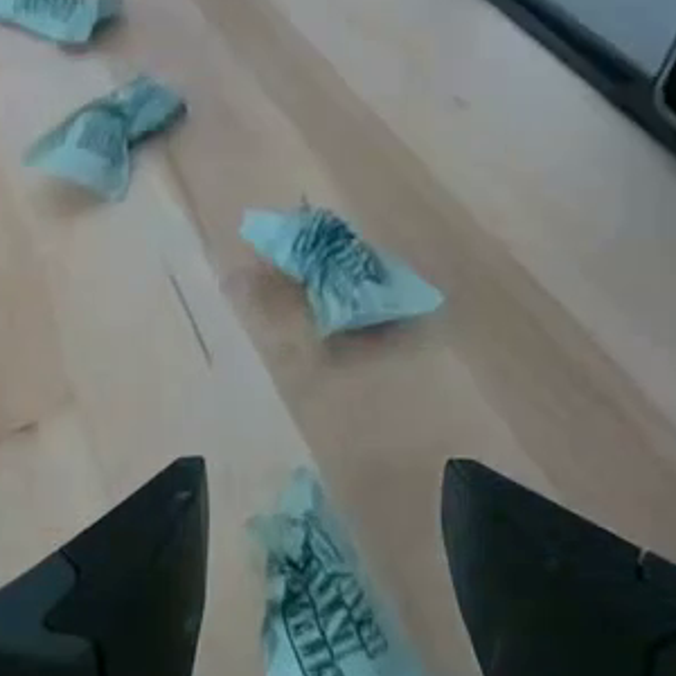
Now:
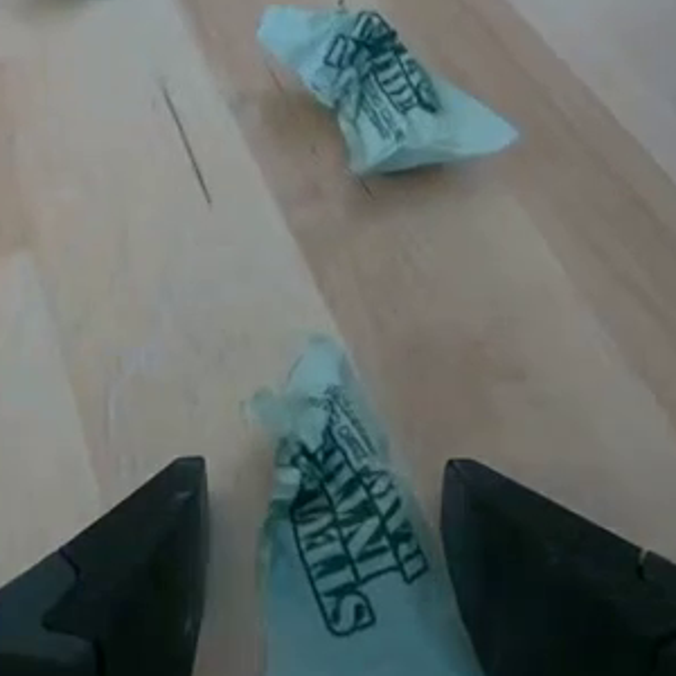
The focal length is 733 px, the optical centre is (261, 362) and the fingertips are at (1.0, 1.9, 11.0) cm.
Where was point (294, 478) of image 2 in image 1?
[282, 583]
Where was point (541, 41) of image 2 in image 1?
[466, 213]
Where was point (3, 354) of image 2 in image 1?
[58, 497]
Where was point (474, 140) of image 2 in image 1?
[411, 303]
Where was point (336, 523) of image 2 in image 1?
[315, 615]
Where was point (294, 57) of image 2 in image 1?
[269, 247]
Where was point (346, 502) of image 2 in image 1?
[322, 599]
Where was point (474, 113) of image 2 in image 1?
[410, 282]
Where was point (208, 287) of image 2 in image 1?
[212, 433]
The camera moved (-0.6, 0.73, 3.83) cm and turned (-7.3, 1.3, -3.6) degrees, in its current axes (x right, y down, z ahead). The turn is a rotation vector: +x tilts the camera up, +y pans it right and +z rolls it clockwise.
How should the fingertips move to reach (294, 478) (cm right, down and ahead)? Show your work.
In image 1: (282, 583)
Lens distortion: small
Corrected for the turn = (282, 583) rotated by (7.3, -1.3, 3.6) degrees = (254, 485)
Shift in x = 254 - 294 = -40 px
Pixels from centre = 254 - 261 = -7 px
Depth = (focal length * move right - pixels from centre * move ahead) / shift = (733 * (-0.6) - (-7) * 3.83) / (-40) = (-439.8 - (-26.81)) / (-40) = -412.99 / (-40) = 10.3 cm
Right of the camera = (x - centre x) * depth / focal length = (294 - 261) * 10.3 / 733 = 0.5 cm
Down from the camera = (y - centre y) * depth / focal length = (478 - 362) * 10.3 / 733 = 1.6 cm
From the fingertips = (right, down, depth) - fingertips = (0.5, 1.6, 10.3) - (1.0, 1.9, 11.0) = (-0.5, -0.3, -0.7) cm
Would closing now pinch that exact spot? yes
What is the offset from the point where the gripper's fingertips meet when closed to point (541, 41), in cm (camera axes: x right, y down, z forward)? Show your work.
In image 1: (466, 213)
Lens distortion: small
Corrected for the turn = (466, 213) rotated by (7.3, -1.3, 3.6) degrees = (467, 127)
Shift in y = 127 - 41 = 86 px
Pixels from centre = 127 - 362 = -235 px
Depth = (focal length * move down - pixels from centre * move ahead) / shift = (733 * 0.73 - (-235) * 3.83) / 86 = (535.09 - (-900.05)) / 86 = 1435.14 / 86 = 16.7 cm
Right of the camera = (x - centre x) * depth / focal length = (541 - 261) * 16.7 / 733 = 6.4 cm
Down from the camera = (y - centre y) * depth / focal length = (41 - 362) * 16.7 / 733 = -7.3 cm
From the fingertips = (right, down, depth) - fingertips = (6.4, -7.3, 16.7) - (1.0, 1.9, 11.0) = (5.4, -9.2, 5.7) cm
Would closing now pinch that exact spot? no
